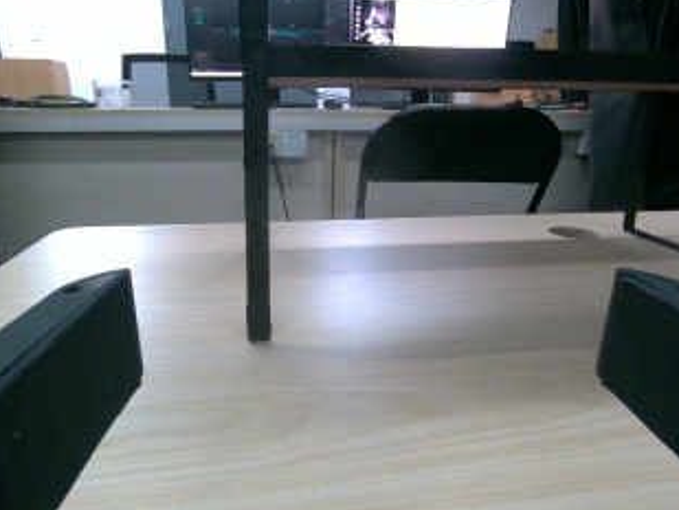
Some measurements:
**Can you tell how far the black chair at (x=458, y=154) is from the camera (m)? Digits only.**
0.92

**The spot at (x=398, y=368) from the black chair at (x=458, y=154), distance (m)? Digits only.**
0.78

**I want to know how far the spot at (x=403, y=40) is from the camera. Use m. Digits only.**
1.78

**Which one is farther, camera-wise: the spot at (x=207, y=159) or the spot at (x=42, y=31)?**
spot at (x=42, y=31)

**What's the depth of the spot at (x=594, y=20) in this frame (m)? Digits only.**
1.38

